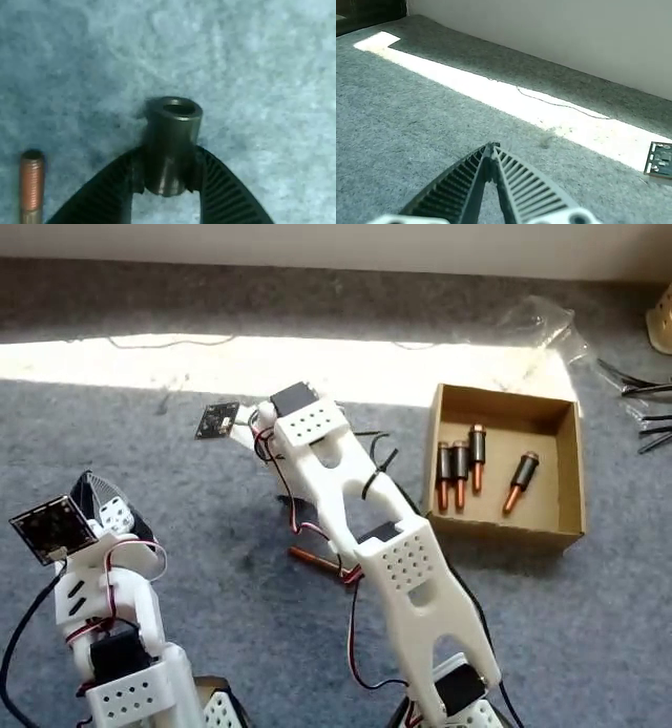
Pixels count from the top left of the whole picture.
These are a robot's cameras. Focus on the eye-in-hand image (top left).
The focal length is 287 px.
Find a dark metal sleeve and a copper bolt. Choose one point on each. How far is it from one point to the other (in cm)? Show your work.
Dark metal sleeve: at (173, 130), depth ≈ 9.9 cm
Copper bolt: at (31, 186), depth ≈ 12.6 cm
Offset in the image plane ≈ 6.9 cm
Depth offset = 12.6 - 9.9 = 2.7 cm
Total distance = sqrt(offset in the image plane^2 + depth offset^2) = sqrt(6.9^2 + 2.7^2) = 7.4 cm
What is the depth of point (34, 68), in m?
0.11
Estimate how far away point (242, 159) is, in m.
0.12
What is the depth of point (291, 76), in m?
0.10
